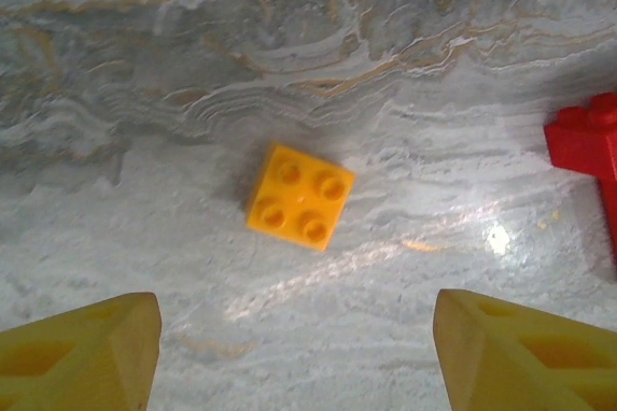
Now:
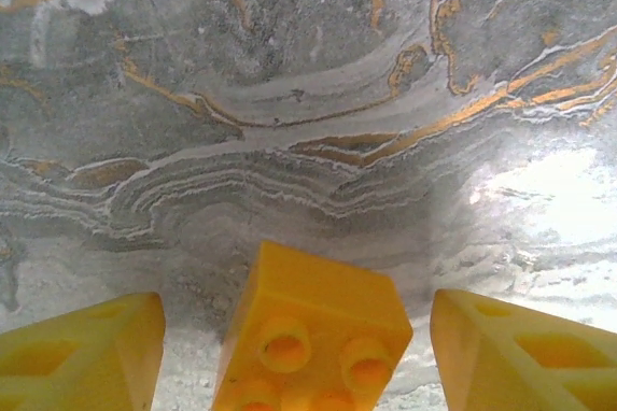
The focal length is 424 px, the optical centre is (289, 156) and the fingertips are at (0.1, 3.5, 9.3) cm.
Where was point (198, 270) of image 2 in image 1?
[233, 159]
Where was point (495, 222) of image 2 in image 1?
[398, 132]
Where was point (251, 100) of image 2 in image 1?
[269, 58]
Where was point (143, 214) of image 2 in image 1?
[204, 122]
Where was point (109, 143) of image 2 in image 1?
[189, 79]
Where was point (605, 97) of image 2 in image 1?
[447, 65]
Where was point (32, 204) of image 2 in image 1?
[140, 114]
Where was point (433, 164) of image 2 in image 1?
[363, 97]
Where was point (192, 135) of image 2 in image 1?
[236, 76]
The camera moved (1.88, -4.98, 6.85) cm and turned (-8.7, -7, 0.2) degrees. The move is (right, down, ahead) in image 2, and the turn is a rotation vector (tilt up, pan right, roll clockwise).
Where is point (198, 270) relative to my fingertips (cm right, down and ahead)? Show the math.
In image 1: (233, 159)
Lens distortion: small
Without the rotation = (233, 159) rotated by (8.7, 7, -0.2) degrees = (285, 94)
Parallax in y = 94 - 270 = -176 px
Pixels from centre = 94 - 156 = -62 px
Depth = (focal length * move down - pixels from centre * move ahead) / parallax = (424 * (-4.98) - (-62) * 6.85) / (-176) = (-2111.52 - (-424.7)) / (-176) = -1686.82 / (-176) = 9.6 cm
Right of the camera = (x - centre x) * depth / focal length = (198 - 289) * 9.6 / 424 = -2.1 cm
Down from the camera = (y - centre y) * depth / focal length = (270 - 156) * 9.6 / 424 = 2.6 cm
From the fingertips = (right, down, depth) - fingertips = (-2.1, 2.6, 9.6) - (0.1, 3.5, 9.3) = (-2.2, -0.9, 0.3) cm
Between the fingers? maybe
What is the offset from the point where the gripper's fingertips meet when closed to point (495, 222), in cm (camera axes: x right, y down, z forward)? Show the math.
In image 1: (398, 132)
Lens distortion: small
Without the rotation = (398, 132) rotated by (8.7, 7, -0.2) degrees = (458, 63)
Parallax in y = 63 - 222 = -159 px
Pixels from centre = 63 - 156 = -93 px
Depth = (focal length * move down - pixels from centre * move ahead) / parallax = (424 * (-4.98) - (-93) * 6.85) / (-159) = (-2111.52 - (-637.05)) / (-159) = -1474.47 / (-159) = 9.3 cm
Right of the camera = (x - centre x) * depth / focal length = (495 - 289) * 9.3 / 424 = 4.5 cm
Down from the camera = (y - centre y) * depth / focal length = (222 - 156) * 9.3 / 424 = 1.4 cm
From the fingertips = (right, down, depth) - fingertips = (4.5, 1.4, 9.3) - (0.1, 3.5, 9.3) = (4.4, -2.1, 0.0) cm
Between the fingers? no
